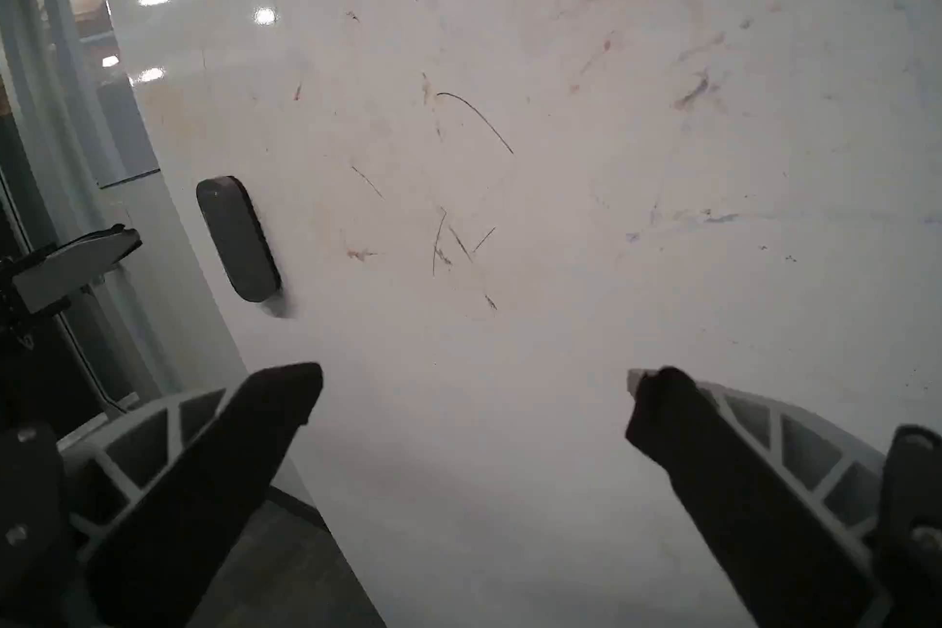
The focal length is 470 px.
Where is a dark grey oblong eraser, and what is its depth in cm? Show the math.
Location: (222, 197)
Edge pixels: (214, 177), (264, 300)
Span in pixels = √((264 − 214)² + (300 − 177)²) = 133 px
Real span ≈ 12.7 cm
Depth = focal length × real span / span in pixels = 470 × 12.7 / 133 = 44.9 cm
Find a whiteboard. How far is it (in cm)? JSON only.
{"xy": [704, 73], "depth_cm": 20.8}
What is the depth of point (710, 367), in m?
0.27
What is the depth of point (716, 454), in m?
0.08
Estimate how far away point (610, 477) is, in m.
0.34
